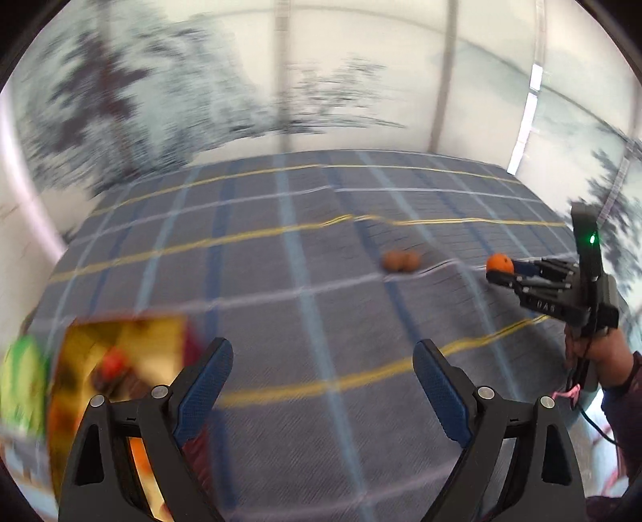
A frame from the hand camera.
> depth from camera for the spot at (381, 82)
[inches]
21.4 in.
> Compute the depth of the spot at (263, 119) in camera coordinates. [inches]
23.1 in.
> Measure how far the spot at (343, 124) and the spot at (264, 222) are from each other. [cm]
48.3 cm.
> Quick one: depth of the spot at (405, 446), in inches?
6.3 in.
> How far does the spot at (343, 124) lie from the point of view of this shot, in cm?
63.6 cm.
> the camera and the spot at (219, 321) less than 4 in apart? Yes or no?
No.
